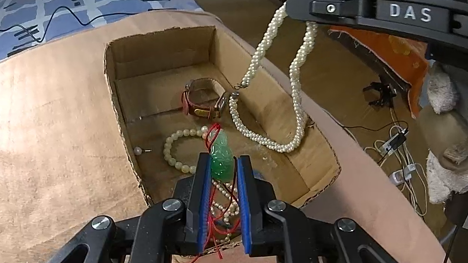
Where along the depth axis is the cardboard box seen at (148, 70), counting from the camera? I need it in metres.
0.311 m.
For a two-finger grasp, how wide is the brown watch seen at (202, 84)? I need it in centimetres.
5.4 cm.
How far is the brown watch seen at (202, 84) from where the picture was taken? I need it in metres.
0.302 m.
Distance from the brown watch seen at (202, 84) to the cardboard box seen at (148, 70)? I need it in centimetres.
8.2 cm.
